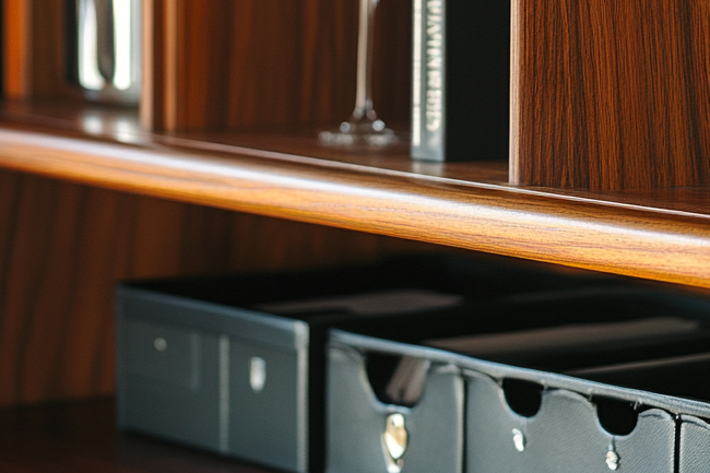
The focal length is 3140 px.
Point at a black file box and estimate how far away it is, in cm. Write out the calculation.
Position in the image: (252, 354)
Edge pixels: (117, 401), (454, 281)
Apparent size = √((454 - 117)² + (401 - 281)²) = 358 px
Actual size ≈ 18.7 cm
Depth = focal length × actual size / apparent size = 3140 × 18.7 / 358 = 164.0 cm
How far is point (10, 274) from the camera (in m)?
1.797
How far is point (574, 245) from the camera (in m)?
1.264
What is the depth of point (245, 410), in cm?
160.2
